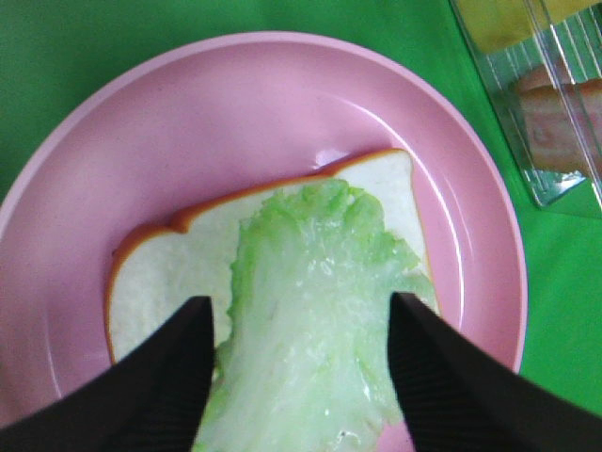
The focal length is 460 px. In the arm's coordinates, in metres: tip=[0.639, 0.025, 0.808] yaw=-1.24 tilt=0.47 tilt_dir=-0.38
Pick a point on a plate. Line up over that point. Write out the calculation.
Plate: at (222, 115)
Spot straight below the gripper: (252, 290)
Offset right in the picture ≈ -0.009 m
Offset up in the picture ≈ 0.066 m
Picture right, in the arm's axes = (cos(yaw), sin(yaw)) = (cos(-1.24), sin(-1.24)) = (0.325, -0.946)
Picture up, in the arm's axes = (-sin(yaw), cos(yaw)) = (0.946, 0.325)
Move = offset right × picture right + offset up × picture up = -0.009 × (0.325, -0.946) + 0.066 × (0.946, 0.325) = (0.060, 0.030) m
Goal = tip + move = (0.639, 0.025) + (0.060, 0.030) = (0.699, 0.055) m
Length of the move = √(0.060² + 0.030²) = 0.067 m
Already lined up (within 0.02 m)? 0.067 ≥ 0.02, so no
